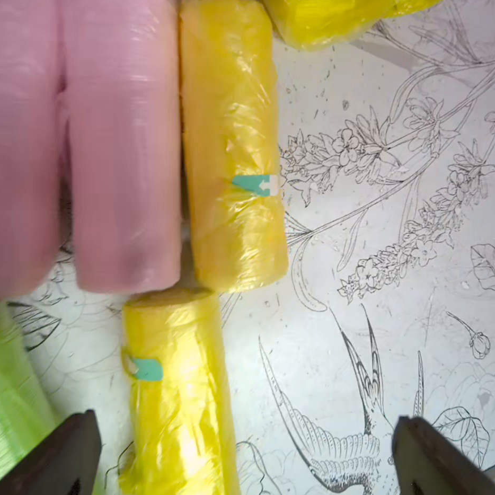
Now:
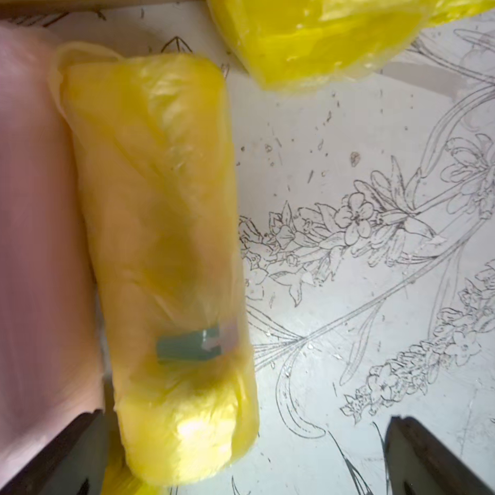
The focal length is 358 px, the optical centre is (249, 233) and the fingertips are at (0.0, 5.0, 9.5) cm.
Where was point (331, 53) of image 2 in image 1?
[333, 26]
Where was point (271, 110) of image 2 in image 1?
[290, 65]
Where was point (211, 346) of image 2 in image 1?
[264, 187]
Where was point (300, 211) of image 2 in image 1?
[309, 137]
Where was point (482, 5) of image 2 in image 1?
[424, 0]
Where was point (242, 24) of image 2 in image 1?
out of view
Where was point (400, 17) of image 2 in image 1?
out of view
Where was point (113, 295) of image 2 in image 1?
[201, 153]
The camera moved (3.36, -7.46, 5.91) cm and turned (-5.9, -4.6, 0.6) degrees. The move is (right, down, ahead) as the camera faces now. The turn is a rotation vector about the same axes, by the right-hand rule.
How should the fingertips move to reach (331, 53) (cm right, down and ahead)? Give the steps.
Same point in image 1: (333, 26)
Lens distortion: small, but non-square pixels can throw off triangulation
Depth by eye ~ 11.7 cm
Right of the camera ~ 2.7 cm
Down from the camera ~ -5.5 cm
Offset = (right, down, depth) - fingertips = (2.7, -5.5, 11.7) - (0.0, 5.0, 9.5) = (2.7, -10.5, 2.2) cm
If I closed now, would that point be between the fingertips? no
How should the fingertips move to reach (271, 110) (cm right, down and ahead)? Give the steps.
Same point in image 1: (290, 65)
Lens distortion: small, but non-square pixels can throw off triangulation
Depth by eye ~ 15.8 cm
Right of the camera ~ 0.9 cm
Down from the camera ~ -5.1 cm
Offset = (right, down, depth) - fingertips = (0.9, -5.1, 15.8) - (0.0, 5.0, 9.5) = (0.9, -10.1, 6.3) cm
If I closed now, would that point be between the fingertips? no
